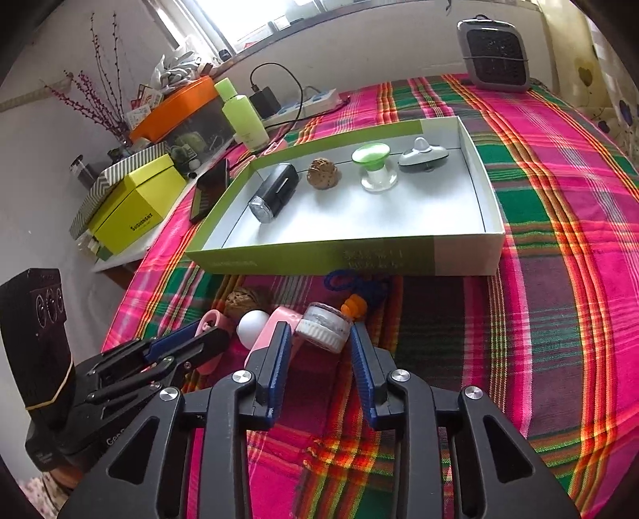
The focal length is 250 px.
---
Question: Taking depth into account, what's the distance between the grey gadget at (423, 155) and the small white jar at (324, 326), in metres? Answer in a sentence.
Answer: The direct distance between the grey gadget at (423, 155) and the small white jar at (324, 326) works out to 0.153 m.

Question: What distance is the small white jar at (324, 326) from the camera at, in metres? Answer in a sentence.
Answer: The small white jar at (324, 326) has a depth from the camera of 0.117 m.

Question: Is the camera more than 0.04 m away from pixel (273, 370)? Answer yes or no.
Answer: yes

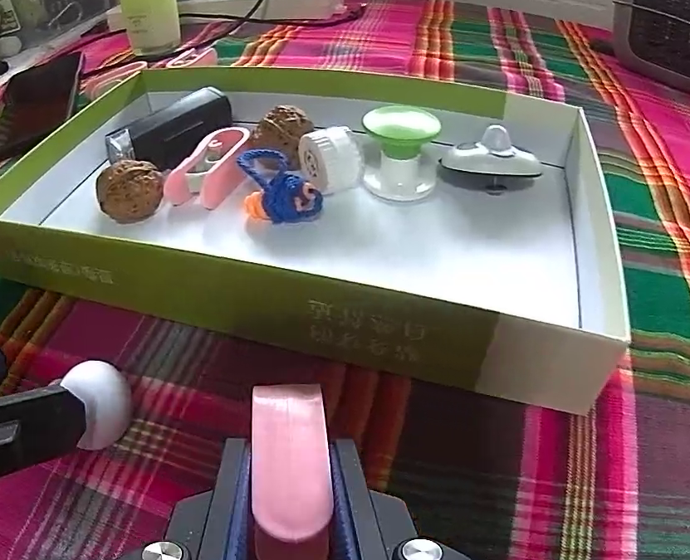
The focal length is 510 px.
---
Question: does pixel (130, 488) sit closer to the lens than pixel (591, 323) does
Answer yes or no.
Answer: yes

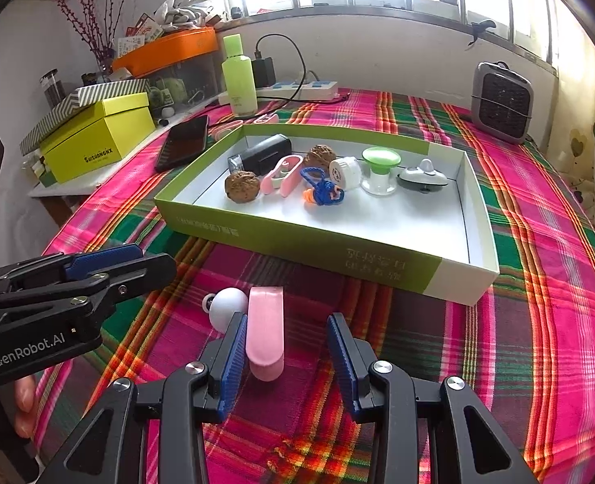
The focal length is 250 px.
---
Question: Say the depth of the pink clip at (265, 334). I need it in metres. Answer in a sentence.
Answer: In camera coordinates, the pink clip at (265, 334) has a depth of 0.109 m.

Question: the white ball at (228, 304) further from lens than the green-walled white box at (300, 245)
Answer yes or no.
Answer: no

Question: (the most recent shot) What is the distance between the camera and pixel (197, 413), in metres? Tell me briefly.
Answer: The camera sees pixel (197, 413) at a depth of 0.059 m.

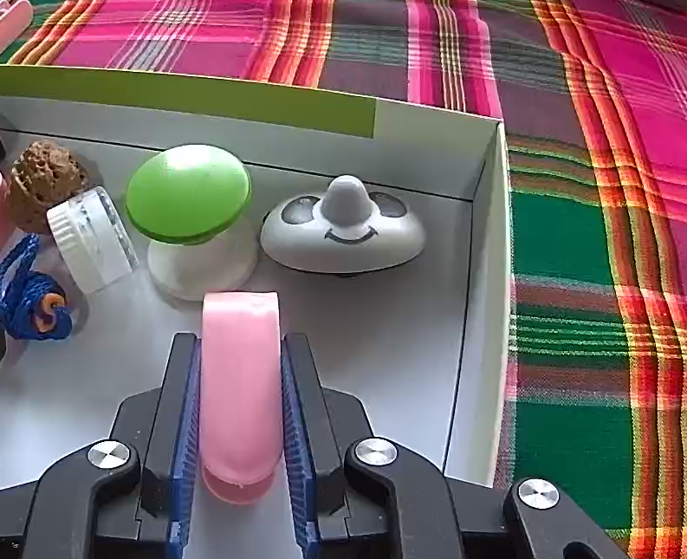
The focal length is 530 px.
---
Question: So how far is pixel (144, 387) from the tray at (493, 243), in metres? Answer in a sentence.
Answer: A string stretched from pixel (144, 387) to the tray at (493, 243) would measure 0.098 m.

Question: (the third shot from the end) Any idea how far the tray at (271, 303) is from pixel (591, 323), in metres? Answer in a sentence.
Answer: Between the tray at (271, 303) and pixel (591, 323), the distance is 0.104 m.

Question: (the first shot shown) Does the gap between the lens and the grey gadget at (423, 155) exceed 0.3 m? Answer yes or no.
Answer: no

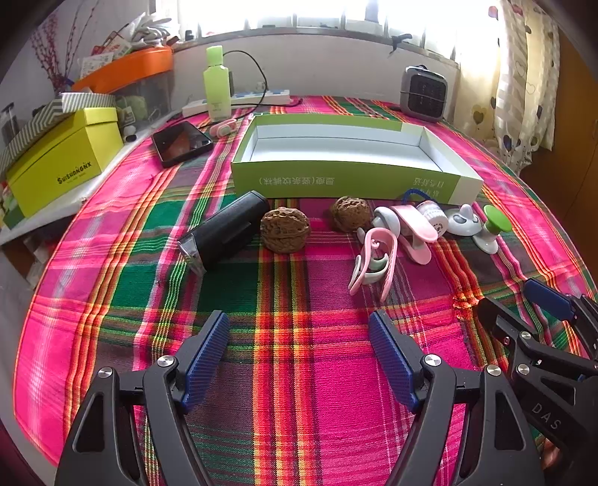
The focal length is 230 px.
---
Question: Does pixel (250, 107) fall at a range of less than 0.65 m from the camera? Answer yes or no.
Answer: yes

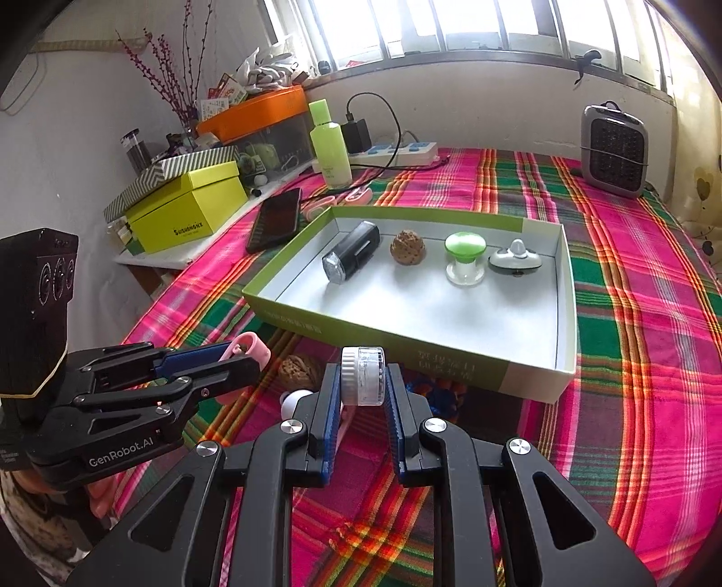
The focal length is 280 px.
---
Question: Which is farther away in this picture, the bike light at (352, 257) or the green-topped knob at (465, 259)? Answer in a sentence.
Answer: Between the green-topped knob at (465, 259) and the bike light at (352, 257), the one that lies farther from the camera is the bike light.

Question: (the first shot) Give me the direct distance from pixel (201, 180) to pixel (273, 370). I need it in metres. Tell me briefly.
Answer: Straight-line distance, pixel (201, 180) to pixel (273, 370): 0.435 m.

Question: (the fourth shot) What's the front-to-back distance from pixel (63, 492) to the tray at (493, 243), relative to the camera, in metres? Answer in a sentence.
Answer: The tray at (493, 243) is farther from the camera than pixel (63, 492) by 0.066 m.

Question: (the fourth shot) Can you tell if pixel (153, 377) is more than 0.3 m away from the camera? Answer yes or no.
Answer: no

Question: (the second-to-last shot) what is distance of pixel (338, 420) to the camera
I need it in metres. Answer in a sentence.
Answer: The estimated depth of pixel (338, 420) from the camera is 0.086 m.

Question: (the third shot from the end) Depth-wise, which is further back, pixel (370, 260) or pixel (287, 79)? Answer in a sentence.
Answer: From the camera's viewpoint, the farther of pixel (370, 260) and pixel (287, 79) is pixel (287, 79).

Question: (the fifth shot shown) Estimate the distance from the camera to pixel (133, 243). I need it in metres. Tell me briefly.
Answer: Measured from the camera, pixel (133, 243) is 0.162 m away.

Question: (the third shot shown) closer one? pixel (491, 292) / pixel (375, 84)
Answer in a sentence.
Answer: Of pixel (491, 292) and pixel (375, 84), the one in front from the camera's view is pixel (491, 292).

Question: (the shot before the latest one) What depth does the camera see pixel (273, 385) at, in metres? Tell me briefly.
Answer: Pixel (273, 385) sits 0.099 m from the camera.

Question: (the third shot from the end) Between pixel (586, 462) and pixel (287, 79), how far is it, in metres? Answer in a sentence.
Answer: In the real scene, pixel (287, 79) and pixel (586, 462) are separated by 0.177 m, point to point.

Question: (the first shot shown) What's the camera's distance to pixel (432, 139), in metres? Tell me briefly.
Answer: The z-distance from the camera to pixel (432, 139) is 0.190 m.

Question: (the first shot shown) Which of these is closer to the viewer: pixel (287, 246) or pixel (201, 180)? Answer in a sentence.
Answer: Of pixel (287, 246) and pixel (201, 180), the camera is closer to pixel (287, 246).

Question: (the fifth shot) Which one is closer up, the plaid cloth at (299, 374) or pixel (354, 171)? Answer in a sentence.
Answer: Of the two, the plaid cloth at (299, 374) and pixel (354, 171), the one nearest the camera is the plaid cloth at (299, 374).

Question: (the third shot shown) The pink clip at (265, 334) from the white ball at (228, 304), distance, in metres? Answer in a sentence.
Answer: The distance of the pink clip at (265, 334) from the white ball at (228, 304) is about 0.028 m.

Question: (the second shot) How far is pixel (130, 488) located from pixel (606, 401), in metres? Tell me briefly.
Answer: The distance of pixel (130, 488) from pixel (606, 401) is about 0.149 m.

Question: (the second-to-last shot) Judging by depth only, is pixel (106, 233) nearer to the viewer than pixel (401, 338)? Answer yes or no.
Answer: no

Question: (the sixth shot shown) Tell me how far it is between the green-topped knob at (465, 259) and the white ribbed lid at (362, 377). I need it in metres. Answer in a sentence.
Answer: The vector from the green-topped knob at (465, 259) to the white ribbed lid at (362, 377) has a length of 0.137 m.

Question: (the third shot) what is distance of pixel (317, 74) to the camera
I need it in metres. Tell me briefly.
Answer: Pixel (317, 74) lies at roughly 0.547 m from the camera.

